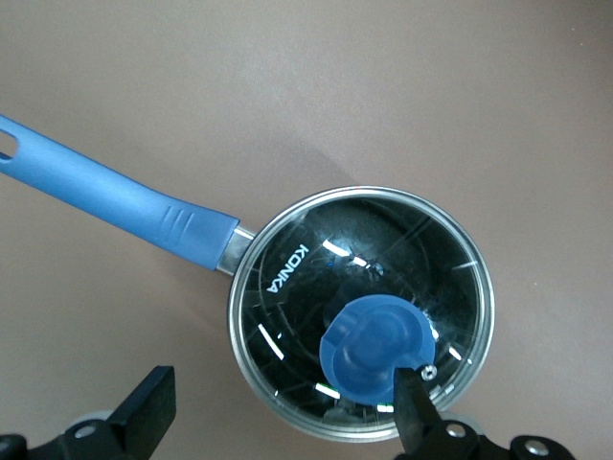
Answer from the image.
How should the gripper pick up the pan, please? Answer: By its long handle, keeping it level.
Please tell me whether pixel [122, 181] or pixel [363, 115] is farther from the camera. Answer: pixel [363, 115]
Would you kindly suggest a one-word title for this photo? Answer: Cookware
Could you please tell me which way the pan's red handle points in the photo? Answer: The pan's handle is actually blue, and it points towards the upper left.
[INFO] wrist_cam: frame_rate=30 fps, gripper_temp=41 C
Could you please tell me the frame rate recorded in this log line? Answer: The recorded frame rate is 30 fps.
